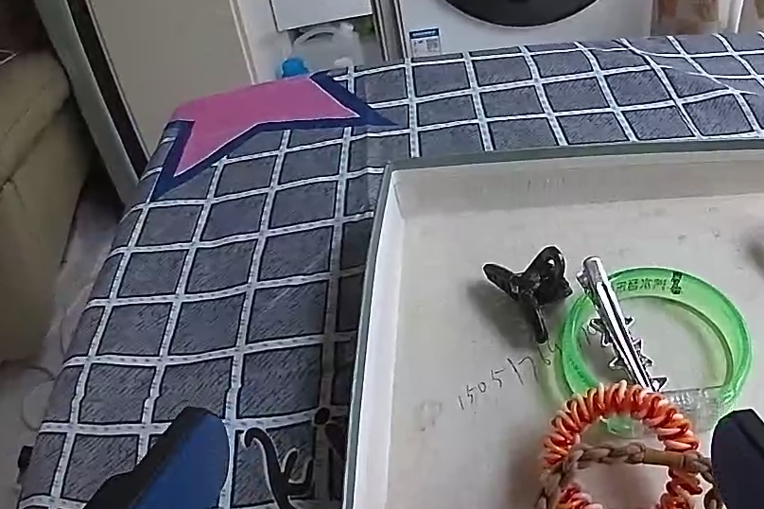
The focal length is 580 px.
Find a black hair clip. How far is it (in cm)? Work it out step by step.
Location: (544, 283)
Endpoints: (515, 303), (564, 264)
Size in pixels = sqrt((564 - 515)^2 + (303 - 264)^2) = 63 px
Physical size ≈ 2.5 cm
Depth = focal length * physical size / size in pixels = 580 * 2.5 / 63 = 23.0 cm
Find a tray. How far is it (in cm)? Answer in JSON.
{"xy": [454, 394], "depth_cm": 21.8}
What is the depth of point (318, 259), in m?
0.281
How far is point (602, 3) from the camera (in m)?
1.214
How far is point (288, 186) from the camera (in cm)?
32.9
